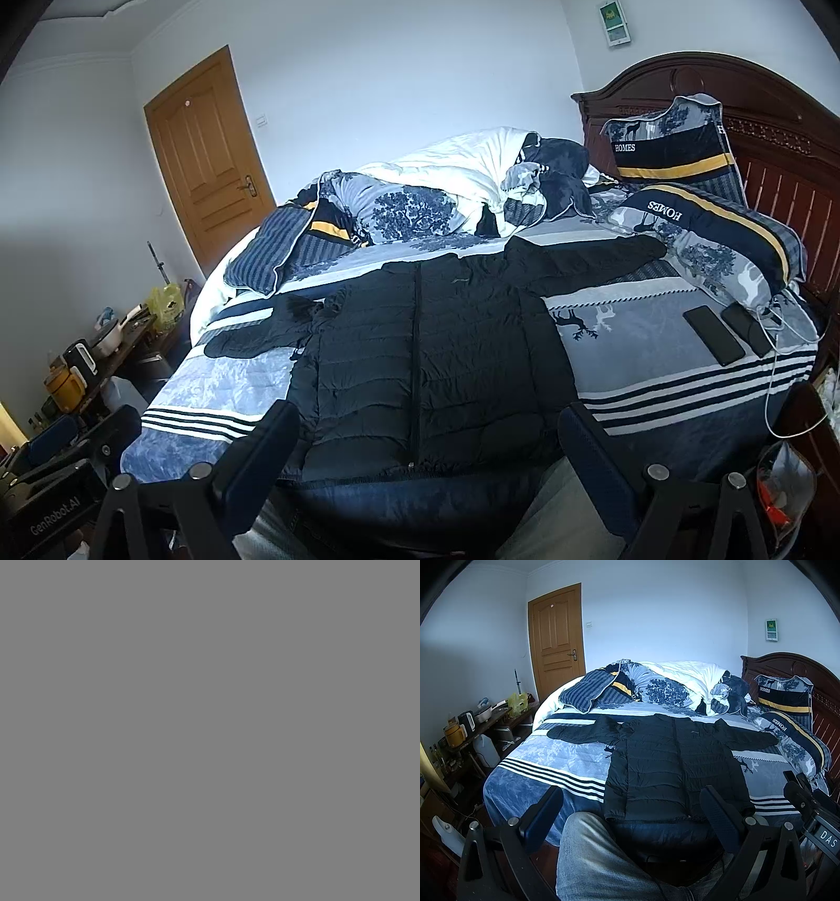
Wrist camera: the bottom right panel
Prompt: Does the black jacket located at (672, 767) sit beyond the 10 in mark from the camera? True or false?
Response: True

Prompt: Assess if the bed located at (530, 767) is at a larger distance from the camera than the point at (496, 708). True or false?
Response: False

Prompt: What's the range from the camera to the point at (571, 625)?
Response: 69.2 in

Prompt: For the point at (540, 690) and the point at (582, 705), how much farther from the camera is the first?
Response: 50.5 in

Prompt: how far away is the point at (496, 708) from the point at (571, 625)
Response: 59.7 in

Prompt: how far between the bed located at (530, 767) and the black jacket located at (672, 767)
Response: 23.0 in

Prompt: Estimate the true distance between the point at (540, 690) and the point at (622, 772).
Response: 101.4 in

